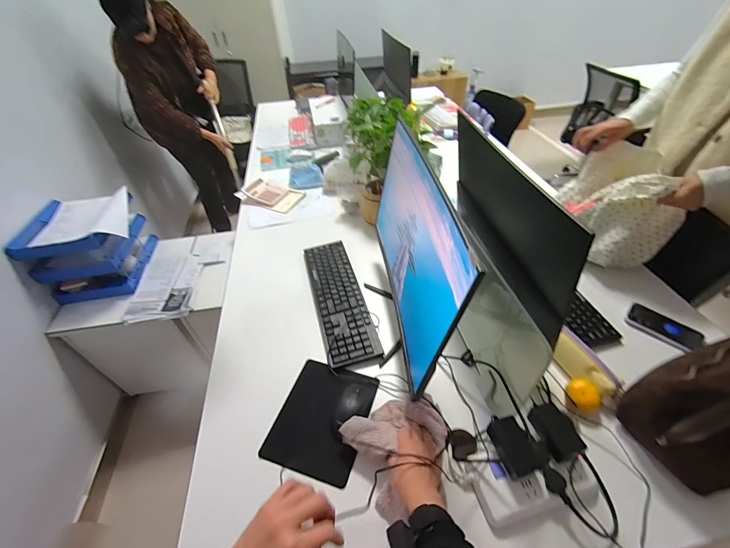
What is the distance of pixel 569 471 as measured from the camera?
0.548 meters

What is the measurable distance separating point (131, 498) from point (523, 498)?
1436 millimetres

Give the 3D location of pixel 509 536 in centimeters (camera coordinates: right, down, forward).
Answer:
(22.9, 41.5, 51.8)

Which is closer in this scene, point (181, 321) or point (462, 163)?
point (462, 163)

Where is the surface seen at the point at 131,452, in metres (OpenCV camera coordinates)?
(-0.924, 0.705, 1.293)

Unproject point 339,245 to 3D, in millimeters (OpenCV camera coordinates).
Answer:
(-80, -90, 1022)

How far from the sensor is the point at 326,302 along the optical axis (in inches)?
33.44

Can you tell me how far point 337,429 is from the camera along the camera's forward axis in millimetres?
610

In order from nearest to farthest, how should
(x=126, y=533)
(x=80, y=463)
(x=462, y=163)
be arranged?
(x=462, y=163) < (x=80, y=463) < (x=126, y=533)

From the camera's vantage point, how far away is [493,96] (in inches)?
70.25

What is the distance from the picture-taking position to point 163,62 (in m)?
1.399

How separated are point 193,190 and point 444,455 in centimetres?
235.7

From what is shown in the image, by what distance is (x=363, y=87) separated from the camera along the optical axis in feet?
5.213

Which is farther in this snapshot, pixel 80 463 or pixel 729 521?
pixel 80 463

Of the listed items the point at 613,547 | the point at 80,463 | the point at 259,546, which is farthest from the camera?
the point at 80,463

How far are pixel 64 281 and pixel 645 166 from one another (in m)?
1.800

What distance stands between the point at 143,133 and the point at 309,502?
1978mm

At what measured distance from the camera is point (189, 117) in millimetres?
1517

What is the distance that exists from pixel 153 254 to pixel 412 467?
4.097ft

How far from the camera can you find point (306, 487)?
1.187ft

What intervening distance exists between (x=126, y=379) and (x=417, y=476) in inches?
53.00

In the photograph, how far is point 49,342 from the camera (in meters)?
1.024

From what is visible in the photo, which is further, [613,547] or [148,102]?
[148,102]
